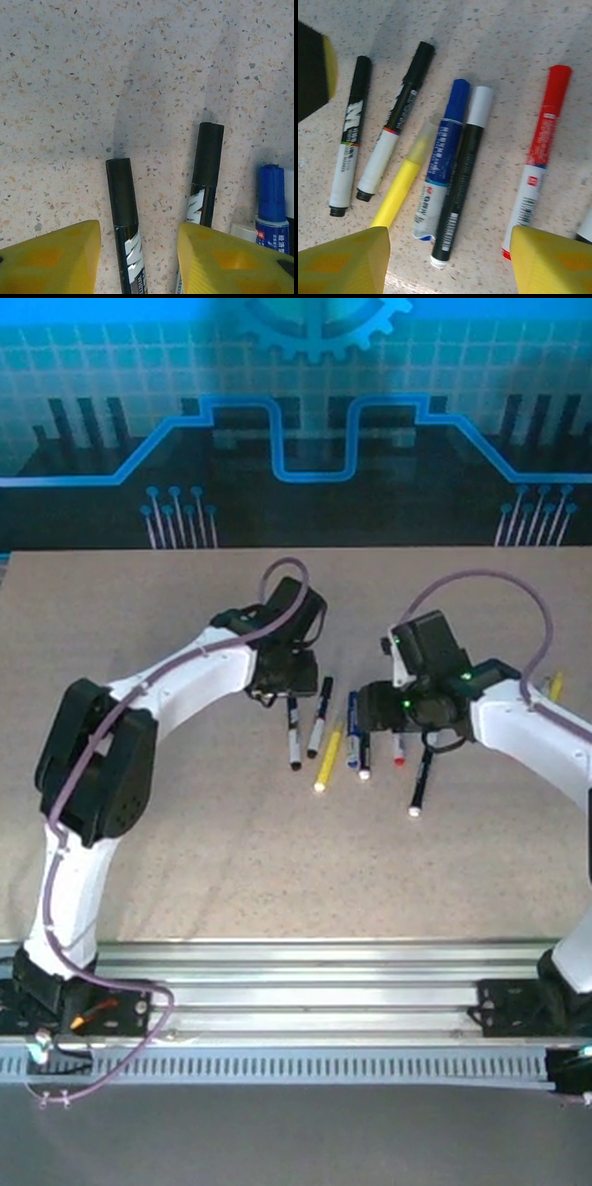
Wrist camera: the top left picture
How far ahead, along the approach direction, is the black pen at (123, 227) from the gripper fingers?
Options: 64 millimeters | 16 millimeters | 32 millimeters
32 millimeters
